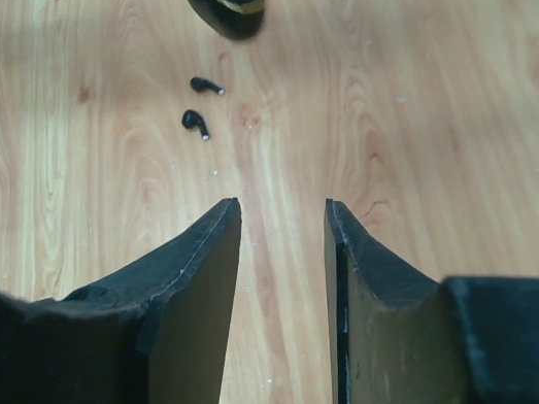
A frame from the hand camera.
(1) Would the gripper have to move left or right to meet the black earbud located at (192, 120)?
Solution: left
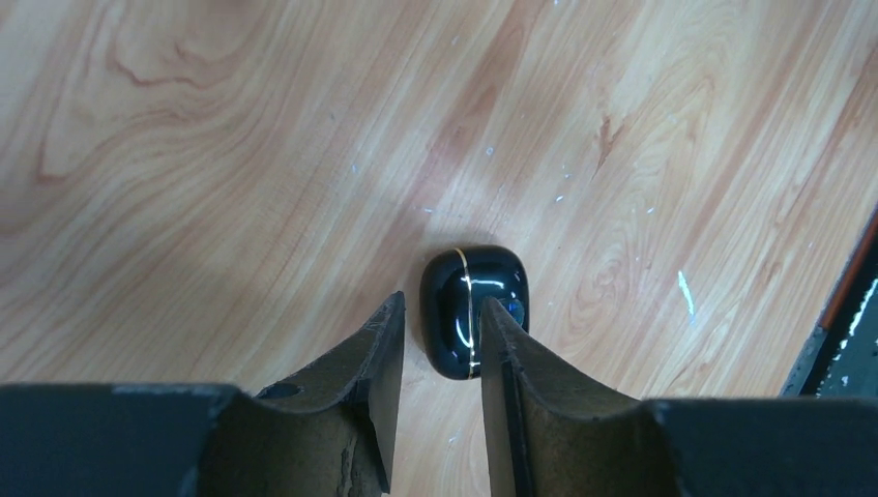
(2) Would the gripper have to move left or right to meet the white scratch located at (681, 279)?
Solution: right
